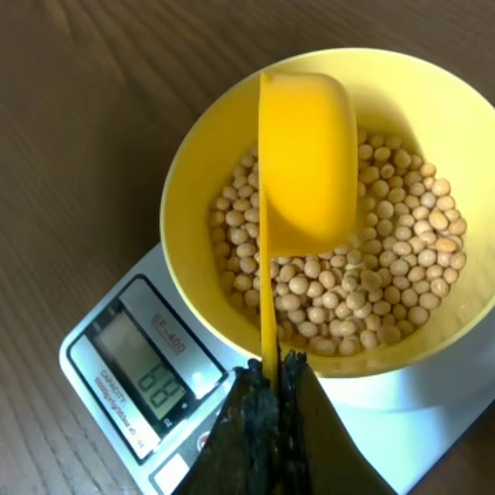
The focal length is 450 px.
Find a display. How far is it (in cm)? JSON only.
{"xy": [161, 391], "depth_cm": 19.8}
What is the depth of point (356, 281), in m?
0.168
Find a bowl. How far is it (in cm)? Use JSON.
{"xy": [418, 103], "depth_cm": 16.8}
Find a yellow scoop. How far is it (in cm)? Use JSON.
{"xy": [308, 153], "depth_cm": 12.5}
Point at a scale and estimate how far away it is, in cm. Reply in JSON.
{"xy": [146, 363], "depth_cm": 20.4}
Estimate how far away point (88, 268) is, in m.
0.250
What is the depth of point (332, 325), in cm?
16.4
